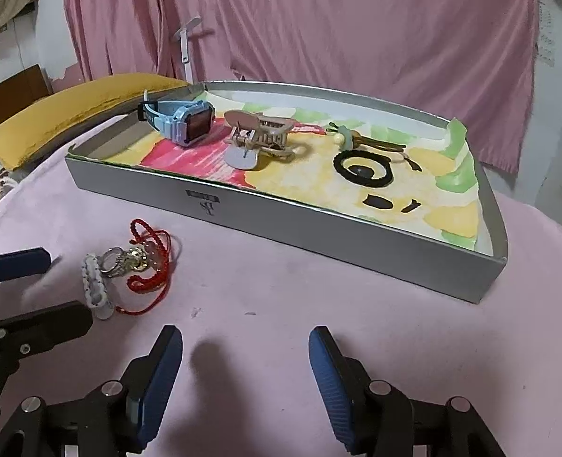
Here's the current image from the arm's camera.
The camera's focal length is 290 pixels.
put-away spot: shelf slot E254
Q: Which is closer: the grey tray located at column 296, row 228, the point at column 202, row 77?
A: The grey tray located at column 296, row 228
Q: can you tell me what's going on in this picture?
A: a gripper with black fingers is over a pale pinkish surface, facing a shallow tray of small objects with a few more bits lying outside it.
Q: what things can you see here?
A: there's a grey tray with a colourful lining and several small items in it, a red cord and some small silvery bits beside it, a pinkish cloth, something yellow at the back and black gripper fingers.
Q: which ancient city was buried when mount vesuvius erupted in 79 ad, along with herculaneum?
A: pompeii
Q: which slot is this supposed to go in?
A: it should go in shelf slot E254.
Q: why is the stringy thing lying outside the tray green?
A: it's actually red, not green.
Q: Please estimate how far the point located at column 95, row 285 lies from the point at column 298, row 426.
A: 5.3 inches
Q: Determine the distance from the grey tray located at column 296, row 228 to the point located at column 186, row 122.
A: 6.6 inches
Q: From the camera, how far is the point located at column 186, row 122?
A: 9.9 inches
